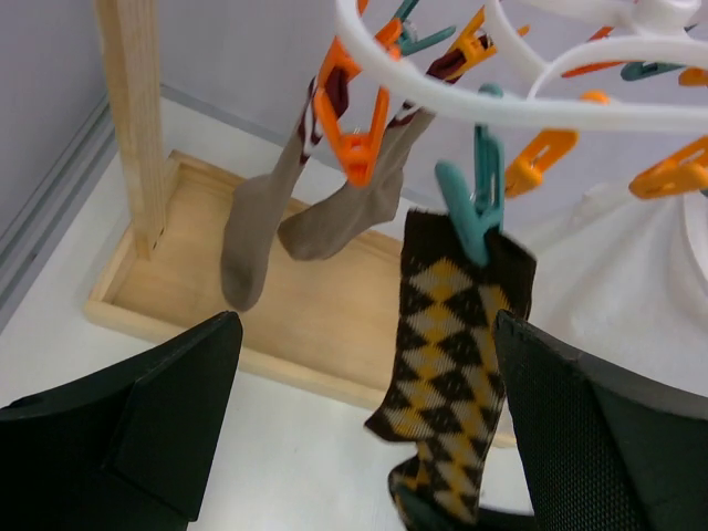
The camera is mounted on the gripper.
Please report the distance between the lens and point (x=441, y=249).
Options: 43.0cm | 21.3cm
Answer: 21.3cm
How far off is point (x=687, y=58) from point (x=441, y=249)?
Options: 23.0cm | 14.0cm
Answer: 14.0cm
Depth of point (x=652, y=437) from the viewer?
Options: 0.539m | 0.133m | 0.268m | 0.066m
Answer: 0.066m
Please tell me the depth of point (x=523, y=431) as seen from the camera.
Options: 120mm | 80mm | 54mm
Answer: 120mm
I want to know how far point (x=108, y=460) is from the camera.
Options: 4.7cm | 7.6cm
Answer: 7.6cm
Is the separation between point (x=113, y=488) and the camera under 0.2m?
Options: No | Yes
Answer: Yes
